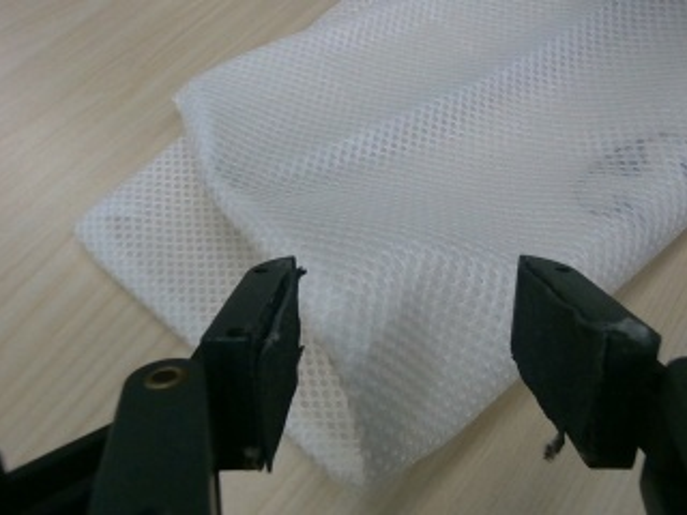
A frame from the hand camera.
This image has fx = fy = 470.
the spot at pixel (668, 209) z distance from camera (cm): 17.7
the spot at pixel (97, 340) distance from lens (cm): 18.8
measured depth of the spot at pixel (312, 421) (cm): 16.3
the spot at pixel (327, 468) depth from viewpoint (cm): 15.9
depth of the spot at pixel (209, 33) (cm): 26.2
the spot at pixel (93, 389) depth from viewpoint (cm): 17.9
